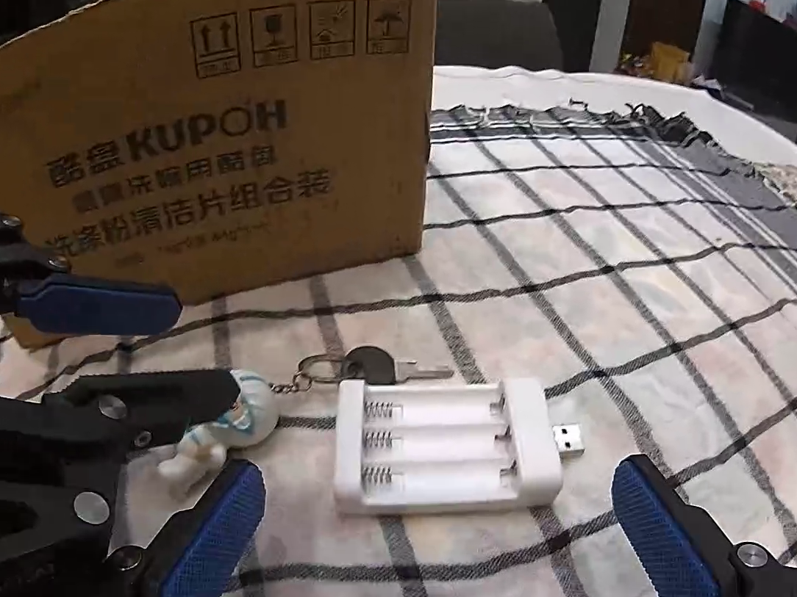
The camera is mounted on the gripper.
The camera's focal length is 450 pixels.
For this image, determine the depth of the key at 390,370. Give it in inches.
7.1 in
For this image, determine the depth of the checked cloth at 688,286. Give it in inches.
9.4 in
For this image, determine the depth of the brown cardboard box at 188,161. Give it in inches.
6.0 in
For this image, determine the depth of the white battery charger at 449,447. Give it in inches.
6.1 in
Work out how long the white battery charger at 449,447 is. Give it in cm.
7.5 cm
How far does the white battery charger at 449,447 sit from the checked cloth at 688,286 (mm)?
182 mm
